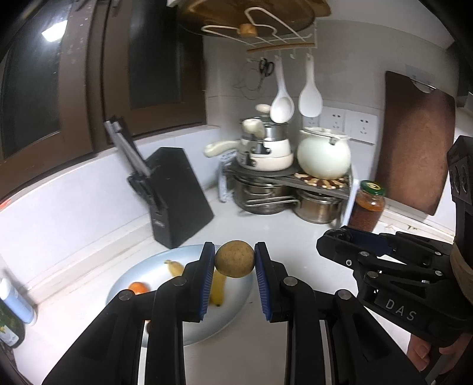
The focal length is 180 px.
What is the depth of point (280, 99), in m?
0.448
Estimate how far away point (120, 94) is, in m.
0.348
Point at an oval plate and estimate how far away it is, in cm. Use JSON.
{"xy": [151, 272], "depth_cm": 35.0}
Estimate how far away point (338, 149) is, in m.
0.394
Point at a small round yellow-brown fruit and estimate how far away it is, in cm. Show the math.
Pixel: (235, 257)
Edges: (234, 240), (234, 277)
Apparent span = 277 - 240 = 37 px
Real span ≈ 2.4 cm
Depth = focal length · real span / apparent span = 180 · 2.4 / 37 = 11.7 cm
